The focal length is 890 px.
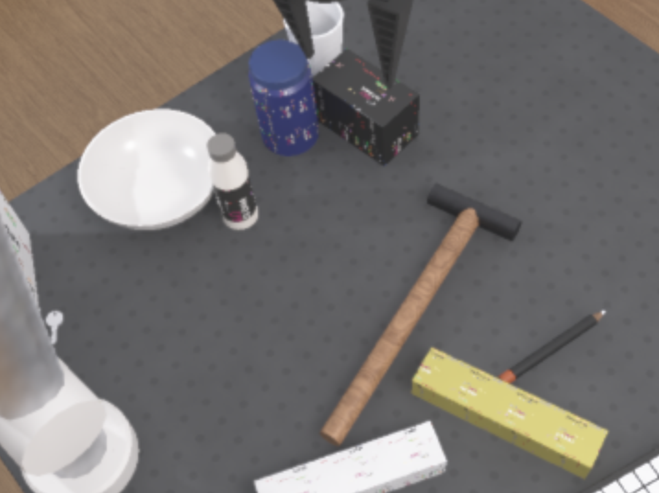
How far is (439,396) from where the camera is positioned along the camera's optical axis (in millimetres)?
896

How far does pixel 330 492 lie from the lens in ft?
2.768

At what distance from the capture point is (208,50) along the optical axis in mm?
2386

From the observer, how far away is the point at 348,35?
4.001ft

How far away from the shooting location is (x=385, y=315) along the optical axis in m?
0.984

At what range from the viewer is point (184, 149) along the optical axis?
1.116m

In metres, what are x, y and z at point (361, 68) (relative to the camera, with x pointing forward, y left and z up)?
(1.083, -0.039, 0.213)

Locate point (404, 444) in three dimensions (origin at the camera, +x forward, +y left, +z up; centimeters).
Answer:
(86.4, -7.4, -19.6)

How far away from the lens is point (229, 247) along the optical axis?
1.048 m

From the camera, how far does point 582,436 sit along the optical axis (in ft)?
2.801

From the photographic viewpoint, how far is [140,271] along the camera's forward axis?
40.92 inches

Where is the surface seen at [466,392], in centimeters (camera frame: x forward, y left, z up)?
(88.8, -13.9, -14.8)
